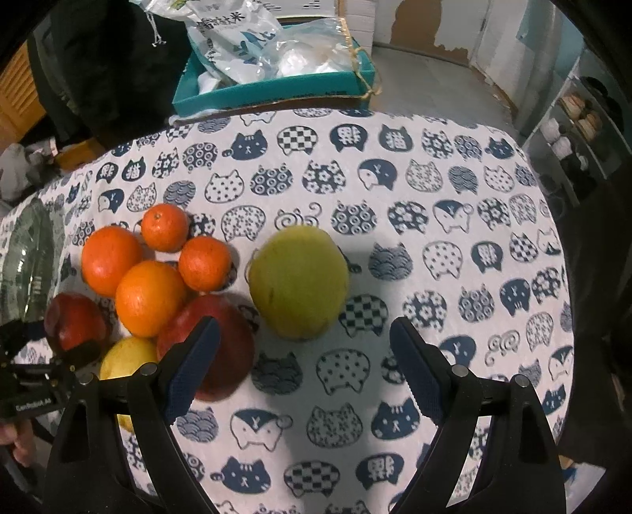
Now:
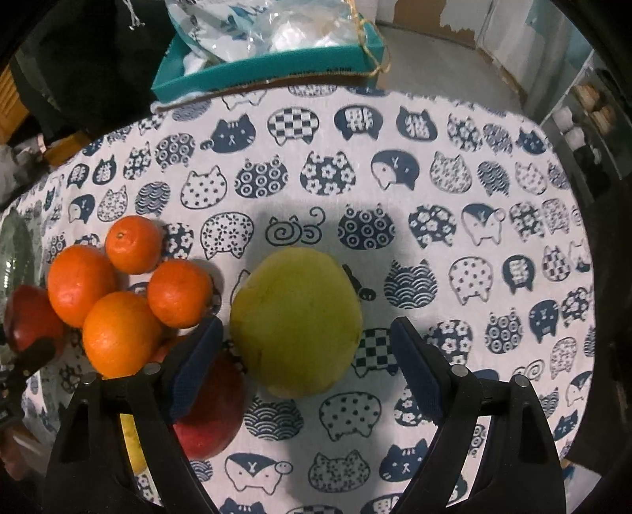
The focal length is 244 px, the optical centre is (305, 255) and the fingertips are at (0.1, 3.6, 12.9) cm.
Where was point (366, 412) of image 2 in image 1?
[357, 368]
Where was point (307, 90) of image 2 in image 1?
[309, 112]
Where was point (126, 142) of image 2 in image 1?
[154, 147]
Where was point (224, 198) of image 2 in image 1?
[241, 195]
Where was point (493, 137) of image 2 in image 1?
[463, 146]
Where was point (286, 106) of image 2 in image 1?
[291, 124]
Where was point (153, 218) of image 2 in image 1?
[181, 208]
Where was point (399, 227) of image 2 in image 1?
[380, 218]
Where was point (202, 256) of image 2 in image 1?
[222, 239]
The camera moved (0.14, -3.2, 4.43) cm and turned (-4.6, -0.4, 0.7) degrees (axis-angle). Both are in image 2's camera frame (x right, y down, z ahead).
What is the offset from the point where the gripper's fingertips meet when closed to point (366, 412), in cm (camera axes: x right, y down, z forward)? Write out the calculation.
Match in image 1: (357, 368)
Lens distortion: too large to triangulate
Depth by eye ≈ 13.6 cm
Right of the camera ≈ 4.1 cm
Down from the camera ≈ 10.5 cm
Offset = (right, down, depth) - fingertips = (4.1, 10.5, 13.6) - (0.1, 3.6, 12.9) = (4.0, 6.9, 0.7) cm
Would the fingertips close on that exact spot? no
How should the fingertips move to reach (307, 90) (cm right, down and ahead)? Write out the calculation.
Match in image 1: (309, 112)
Lens distortion: too large to triangulate
Depth by eye ≈ 17.6 cm
Right of the camera ≈ 0.2 cm
Down from the camera ≈ -14.3 cm
Offset = (right, down, depth) - fingertips = (0.2, -14.3, 17.6) - (0.1, 3.6, 12.9) = (0.1, -17.9, 4.7) cm
Would the fingertips close on that exact spot? no
